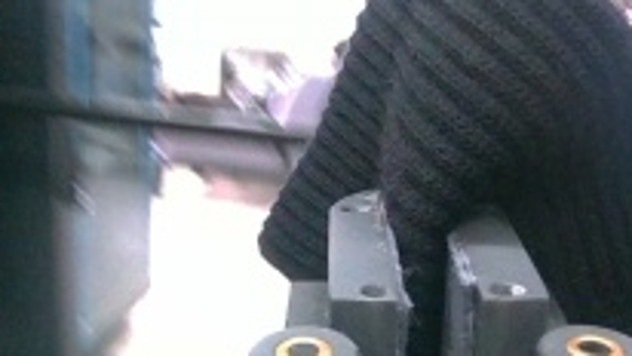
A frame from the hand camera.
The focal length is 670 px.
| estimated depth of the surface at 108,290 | 1.89 m |
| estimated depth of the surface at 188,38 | 1.72 m |
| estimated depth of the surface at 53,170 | 1.49 m |
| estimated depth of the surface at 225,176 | 2.18 m |
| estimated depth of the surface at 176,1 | 1.70 m |
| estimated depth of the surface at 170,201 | 2.17 m |
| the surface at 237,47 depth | 1.70 m |
